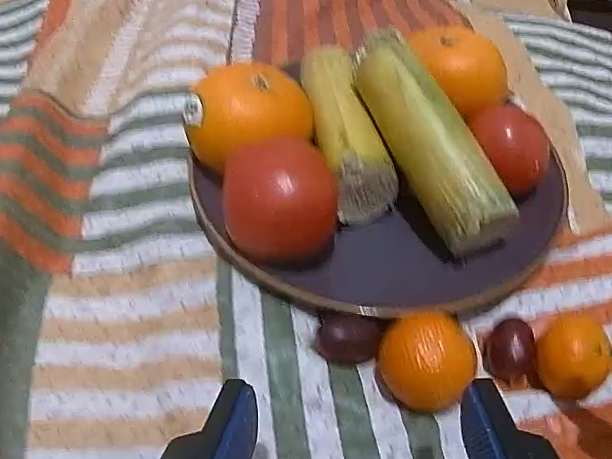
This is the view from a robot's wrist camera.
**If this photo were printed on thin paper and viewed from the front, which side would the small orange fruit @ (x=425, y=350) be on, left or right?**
right

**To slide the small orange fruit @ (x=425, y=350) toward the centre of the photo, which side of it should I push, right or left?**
right

